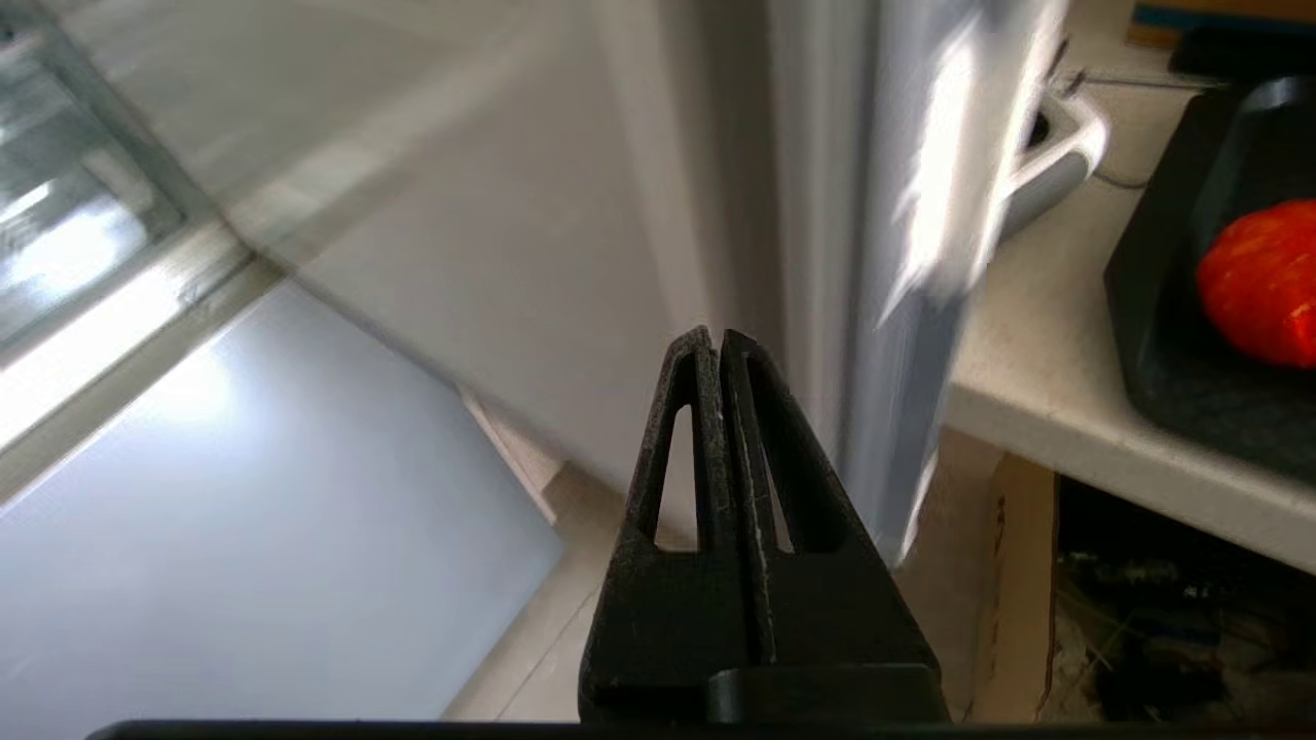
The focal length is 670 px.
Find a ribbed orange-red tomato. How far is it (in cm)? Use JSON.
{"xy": [1258, 263], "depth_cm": 30.4}
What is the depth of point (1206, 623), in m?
0.94
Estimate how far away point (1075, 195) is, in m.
0.43
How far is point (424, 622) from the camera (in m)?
0.98
